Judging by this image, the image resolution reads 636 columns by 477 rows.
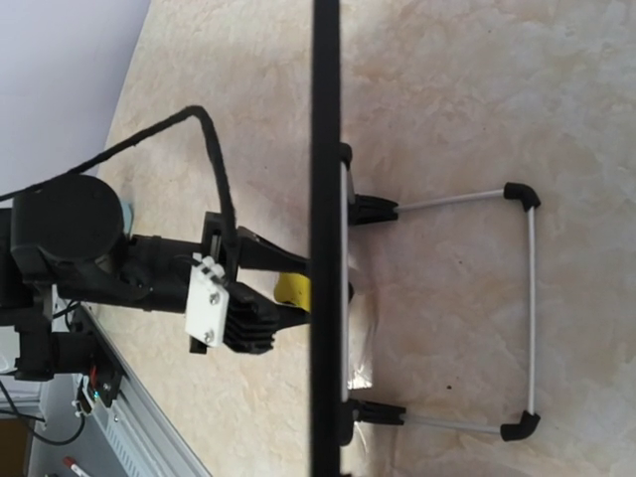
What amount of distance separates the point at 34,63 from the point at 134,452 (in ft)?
1.99

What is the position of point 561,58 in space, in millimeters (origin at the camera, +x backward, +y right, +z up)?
(-299, 162, 117)

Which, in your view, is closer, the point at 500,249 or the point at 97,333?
the point at 500,249

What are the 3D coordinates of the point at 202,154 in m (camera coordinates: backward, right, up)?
(-0.583, -0.130, 0.099)

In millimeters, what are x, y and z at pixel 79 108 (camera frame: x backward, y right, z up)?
(-795, -395, 219)

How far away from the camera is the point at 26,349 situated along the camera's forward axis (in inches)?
24.93

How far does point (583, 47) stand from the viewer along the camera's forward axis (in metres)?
0.29

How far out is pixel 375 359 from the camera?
0.38 m

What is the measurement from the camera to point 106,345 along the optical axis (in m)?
0.70

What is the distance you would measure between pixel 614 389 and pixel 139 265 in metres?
0.32

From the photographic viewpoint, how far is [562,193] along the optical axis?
0.29 metres

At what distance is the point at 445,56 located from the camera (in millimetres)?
363

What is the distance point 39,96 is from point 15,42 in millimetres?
95

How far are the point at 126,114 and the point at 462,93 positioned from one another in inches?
22.80

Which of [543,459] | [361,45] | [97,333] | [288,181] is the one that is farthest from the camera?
[97,333]

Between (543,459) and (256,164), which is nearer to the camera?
(543,459)

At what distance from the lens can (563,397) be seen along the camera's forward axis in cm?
27.5

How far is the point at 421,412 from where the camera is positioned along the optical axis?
1.118ft

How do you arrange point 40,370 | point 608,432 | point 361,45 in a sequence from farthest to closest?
1. point 40,370
2. point 361,45
3. point 608,432

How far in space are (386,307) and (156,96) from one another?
492 millimetres

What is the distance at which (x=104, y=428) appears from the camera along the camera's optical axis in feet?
2.25

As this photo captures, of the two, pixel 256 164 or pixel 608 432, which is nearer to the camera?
pixel 608 432

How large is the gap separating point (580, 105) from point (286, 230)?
26.9 centimetres
